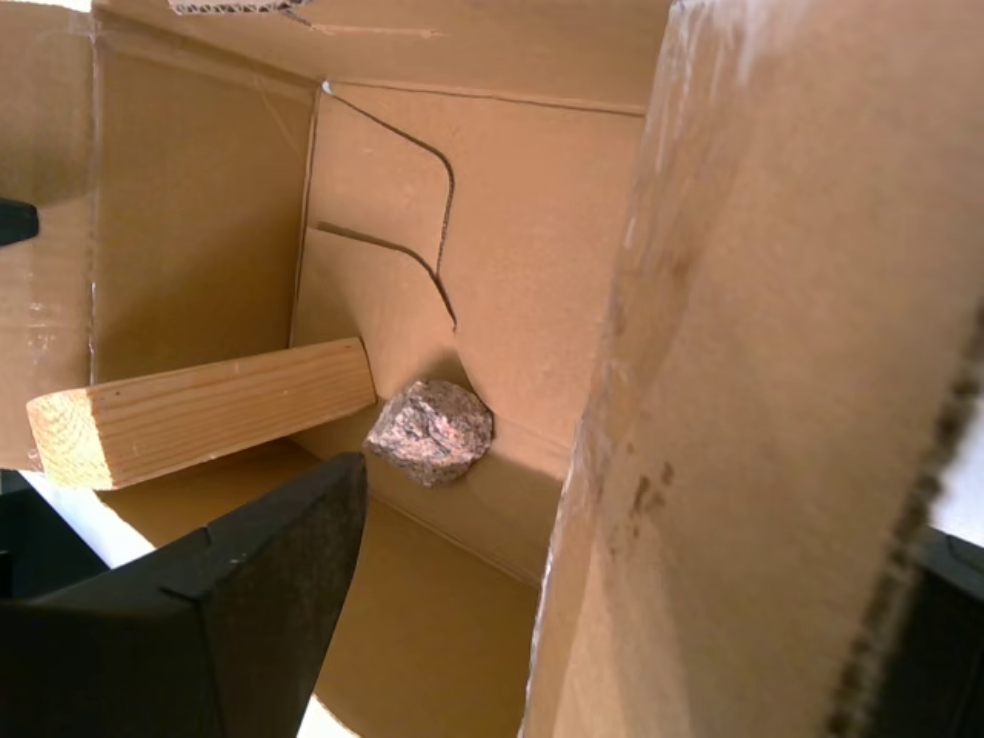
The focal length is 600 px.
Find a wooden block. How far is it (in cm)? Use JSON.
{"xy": [117, 434], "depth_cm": 19.9}
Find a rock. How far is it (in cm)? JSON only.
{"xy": [432, 431], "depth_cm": 24.8}
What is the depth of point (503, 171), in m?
0.24
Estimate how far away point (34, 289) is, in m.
0.23
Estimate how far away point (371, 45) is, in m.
0.20
